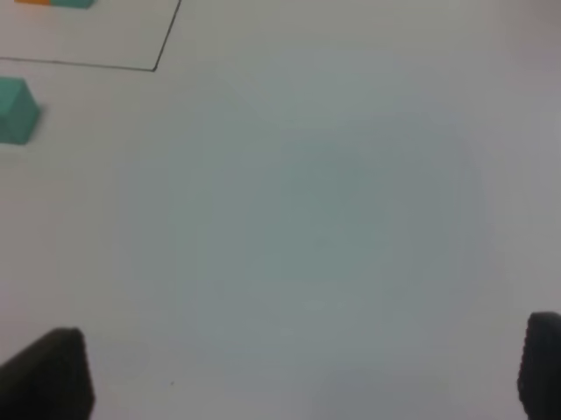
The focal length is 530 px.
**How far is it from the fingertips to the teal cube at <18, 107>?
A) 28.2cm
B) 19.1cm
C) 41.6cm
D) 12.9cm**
C

